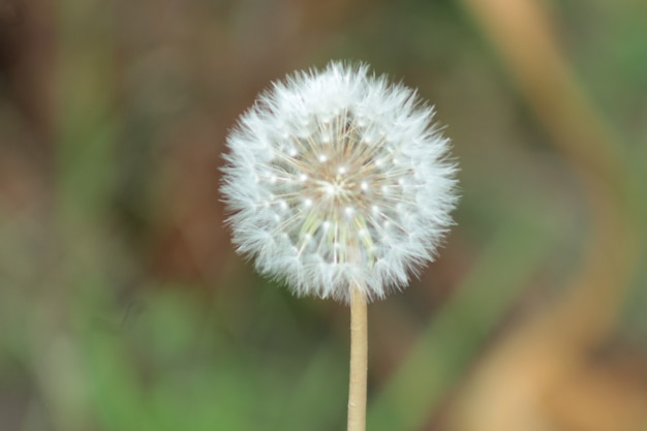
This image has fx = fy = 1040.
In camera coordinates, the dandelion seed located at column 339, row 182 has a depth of 179 millimetres.
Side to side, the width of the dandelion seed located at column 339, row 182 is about 41 millimetres.
